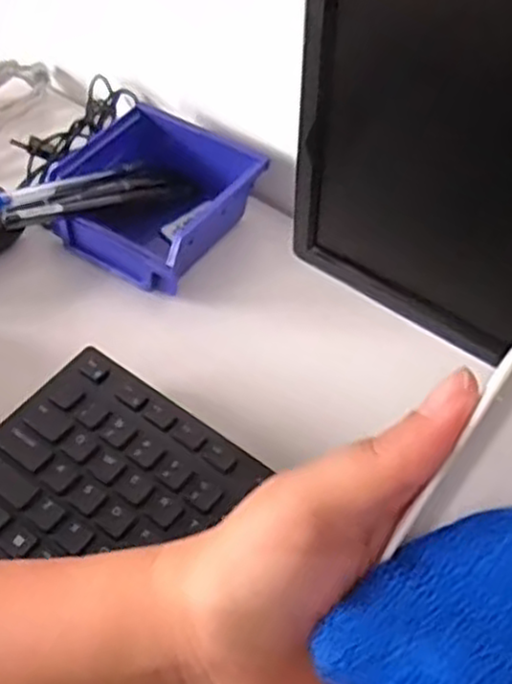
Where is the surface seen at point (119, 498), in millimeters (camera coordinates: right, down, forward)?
(-67, 77, 351)

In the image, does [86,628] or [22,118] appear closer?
[86,628]

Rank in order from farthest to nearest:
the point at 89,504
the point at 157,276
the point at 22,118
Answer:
1. the point at 22,118
2. the point at 157,276
3. the point at 89,504

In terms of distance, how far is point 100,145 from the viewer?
0.50m

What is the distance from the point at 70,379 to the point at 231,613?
0.22 metres

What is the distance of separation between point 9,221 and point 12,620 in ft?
0.89

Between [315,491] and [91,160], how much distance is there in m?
0.36

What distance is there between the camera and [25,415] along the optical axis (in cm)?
37.8

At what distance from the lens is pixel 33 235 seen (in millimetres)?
494

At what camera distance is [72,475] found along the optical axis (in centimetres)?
35.8

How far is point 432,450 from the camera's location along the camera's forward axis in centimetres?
19.7

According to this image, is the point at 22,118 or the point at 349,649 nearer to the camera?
the point at 349,649

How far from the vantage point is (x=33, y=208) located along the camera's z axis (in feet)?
1.47

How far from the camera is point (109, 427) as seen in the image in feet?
1.24

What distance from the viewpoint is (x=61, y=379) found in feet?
1.30

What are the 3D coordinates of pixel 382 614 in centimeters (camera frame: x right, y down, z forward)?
(3.4, 7.3, 19.6)

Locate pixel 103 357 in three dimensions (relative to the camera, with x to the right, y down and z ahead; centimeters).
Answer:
(-8.5, 0.9, 40.8)

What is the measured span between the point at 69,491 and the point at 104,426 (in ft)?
0.14

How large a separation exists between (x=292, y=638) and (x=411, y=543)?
0.04m

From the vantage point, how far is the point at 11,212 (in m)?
0.43

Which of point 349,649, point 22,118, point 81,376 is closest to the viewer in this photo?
point 349,649

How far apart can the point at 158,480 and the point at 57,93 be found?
36.7 centimetres

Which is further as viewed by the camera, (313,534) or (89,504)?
(89,504)
